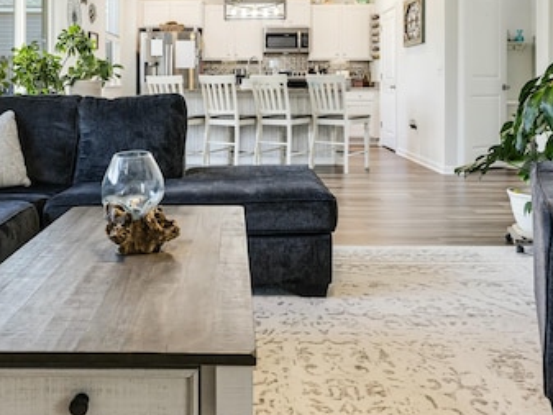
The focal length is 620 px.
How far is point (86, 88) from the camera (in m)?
6.254
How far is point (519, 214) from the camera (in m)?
3.508
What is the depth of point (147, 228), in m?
1.656
